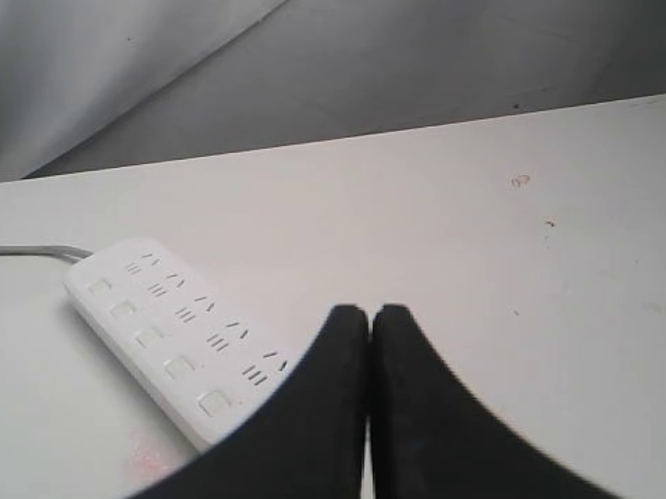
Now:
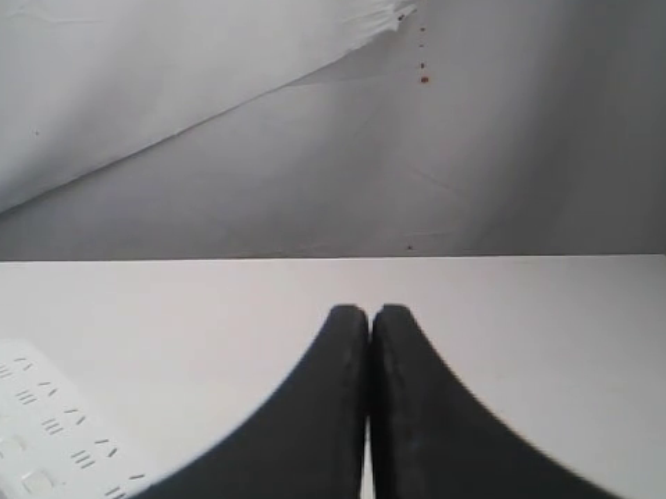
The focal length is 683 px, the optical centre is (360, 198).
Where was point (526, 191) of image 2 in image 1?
[643, 24]
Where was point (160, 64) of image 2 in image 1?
out of view
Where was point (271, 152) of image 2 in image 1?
[359, 23]
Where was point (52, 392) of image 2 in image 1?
[180, 283]
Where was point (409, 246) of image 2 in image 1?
[516, 104]
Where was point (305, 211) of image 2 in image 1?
[401, 82]
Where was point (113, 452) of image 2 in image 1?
[245, 333]
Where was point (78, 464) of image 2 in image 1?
[214, 348]
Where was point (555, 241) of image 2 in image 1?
out of view
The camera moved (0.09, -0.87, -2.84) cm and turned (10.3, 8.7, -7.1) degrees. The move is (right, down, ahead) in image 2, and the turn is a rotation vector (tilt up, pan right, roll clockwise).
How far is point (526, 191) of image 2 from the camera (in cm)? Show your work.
Same point in image 1: (643, 24)
Lens distortion: small
Corrected for the turn = (643, 24) rotated by (-10.3, -8.7, 7.1) degrees = (533, 183)
Disparity in y = 183 - 191 = -8 px, too small to triangulate
Estimated depth ~ 102.6 cm
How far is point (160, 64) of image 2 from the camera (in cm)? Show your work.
Same point in image 1: out of view, so can't triangulate
Estimated depth ~ 95.1 cm
